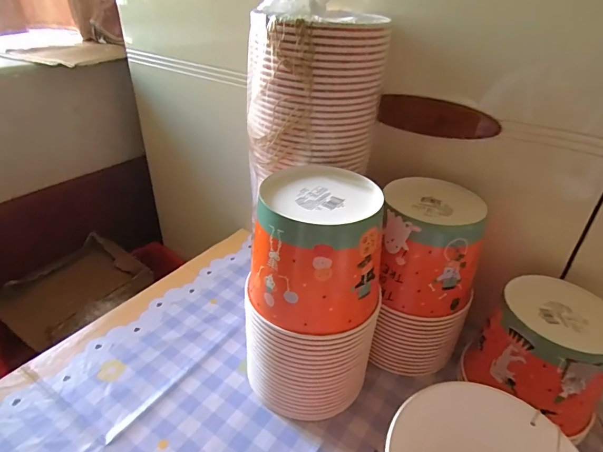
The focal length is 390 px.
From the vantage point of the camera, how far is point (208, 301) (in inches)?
26.21

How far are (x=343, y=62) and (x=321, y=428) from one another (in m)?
0.44

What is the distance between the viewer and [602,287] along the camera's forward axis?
844mm

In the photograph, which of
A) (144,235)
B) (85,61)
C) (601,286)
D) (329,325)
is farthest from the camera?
(144,235)

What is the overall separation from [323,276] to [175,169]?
0.92m

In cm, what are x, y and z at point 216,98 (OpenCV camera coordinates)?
(-26.0, -38.9, 118.1)

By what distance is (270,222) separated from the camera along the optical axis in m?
0.38

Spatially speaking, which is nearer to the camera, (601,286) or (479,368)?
(479,368)

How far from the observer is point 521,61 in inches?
35.91

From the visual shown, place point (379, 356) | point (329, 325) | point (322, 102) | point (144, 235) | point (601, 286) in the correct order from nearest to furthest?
1. point (329, 325)
2. point (322, 102)
3. point (379, 356)
4. point (601, 286)
5. point (144, 235)

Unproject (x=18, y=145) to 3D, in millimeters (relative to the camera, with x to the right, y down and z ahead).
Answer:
(-715, -205, 977)

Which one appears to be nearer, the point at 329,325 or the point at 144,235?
the point at 329,325

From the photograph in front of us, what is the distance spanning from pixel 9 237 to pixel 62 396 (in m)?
0.53

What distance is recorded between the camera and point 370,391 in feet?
1.73

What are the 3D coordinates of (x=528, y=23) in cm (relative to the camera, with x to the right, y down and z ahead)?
(51.5, -45.9, 87.5)

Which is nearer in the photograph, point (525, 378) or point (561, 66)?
point (525, 378)

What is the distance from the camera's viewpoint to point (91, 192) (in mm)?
999

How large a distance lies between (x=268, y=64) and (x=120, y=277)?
85.9 cm

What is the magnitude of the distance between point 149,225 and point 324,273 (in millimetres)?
900

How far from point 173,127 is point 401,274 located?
2.856 ft

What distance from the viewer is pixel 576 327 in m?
0.45

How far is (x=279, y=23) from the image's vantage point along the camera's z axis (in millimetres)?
419

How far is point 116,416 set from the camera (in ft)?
1.57
